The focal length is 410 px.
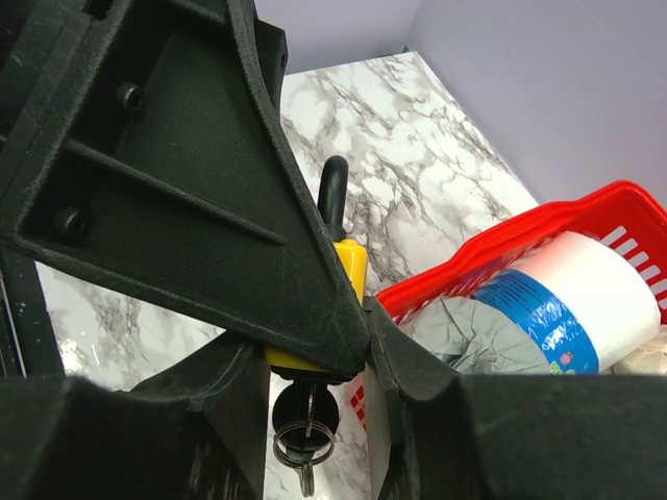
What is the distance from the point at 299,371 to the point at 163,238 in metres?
0.056

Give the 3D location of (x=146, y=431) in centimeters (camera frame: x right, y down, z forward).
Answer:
(-2.3, 2.1, 4.8)

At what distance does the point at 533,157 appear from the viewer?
0.671m

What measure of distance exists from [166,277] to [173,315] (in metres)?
0.409

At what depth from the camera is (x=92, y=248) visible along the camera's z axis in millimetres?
98

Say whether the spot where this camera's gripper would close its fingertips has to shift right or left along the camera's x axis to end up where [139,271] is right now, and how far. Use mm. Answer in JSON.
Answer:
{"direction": "left", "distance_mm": 43}

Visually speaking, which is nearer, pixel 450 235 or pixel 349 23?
pixel 450 235

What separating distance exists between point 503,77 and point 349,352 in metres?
0.694

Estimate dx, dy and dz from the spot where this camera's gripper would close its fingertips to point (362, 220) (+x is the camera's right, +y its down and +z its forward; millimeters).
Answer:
(44, -66, 446)

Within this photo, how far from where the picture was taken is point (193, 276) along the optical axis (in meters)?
0.104

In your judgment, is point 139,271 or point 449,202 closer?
point 139,271

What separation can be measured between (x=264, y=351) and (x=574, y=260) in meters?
0.300

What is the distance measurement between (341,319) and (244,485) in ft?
0.148

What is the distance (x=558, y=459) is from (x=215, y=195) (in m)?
0.091

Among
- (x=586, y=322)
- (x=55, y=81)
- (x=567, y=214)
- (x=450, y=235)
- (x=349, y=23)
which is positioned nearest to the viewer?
(x=55, y=81)

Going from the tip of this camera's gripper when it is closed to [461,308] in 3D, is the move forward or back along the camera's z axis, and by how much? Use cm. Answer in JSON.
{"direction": "forward", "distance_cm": 15.3}

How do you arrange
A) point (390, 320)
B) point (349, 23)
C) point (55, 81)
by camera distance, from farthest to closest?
1. point (349, 23)
2. point (390, 320)
3. point (55, 81)

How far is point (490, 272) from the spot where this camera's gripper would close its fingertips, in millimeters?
245

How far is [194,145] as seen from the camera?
10.1 centimetres

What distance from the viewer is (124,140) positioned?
99 millimetres

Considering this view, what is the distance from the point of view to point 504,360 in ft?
0.915

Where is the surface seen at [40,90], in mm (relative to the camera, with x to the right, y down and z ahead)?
(-63, -35, 86)

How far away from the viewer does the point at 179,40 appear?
0.100 m

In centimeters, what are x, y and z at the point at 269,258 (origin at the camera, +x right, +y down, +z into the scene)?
(-1.7, 0.2, 10.6)

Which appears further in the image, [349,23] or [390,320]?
[349,23]

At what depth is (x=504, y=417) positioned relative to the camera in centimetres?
3.4

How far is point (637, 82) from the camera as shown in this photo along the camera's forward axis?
19.90 inches
